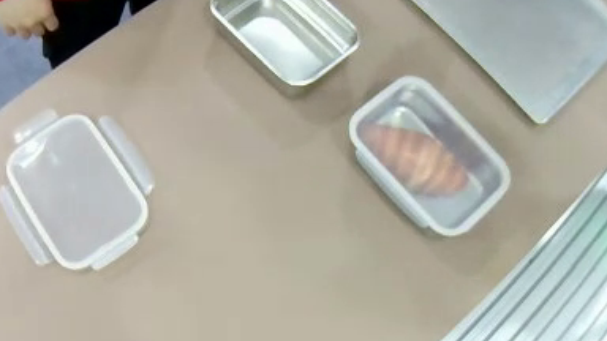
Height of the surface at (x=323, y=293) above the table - 0.000 m
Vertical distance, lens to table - 0.663 m
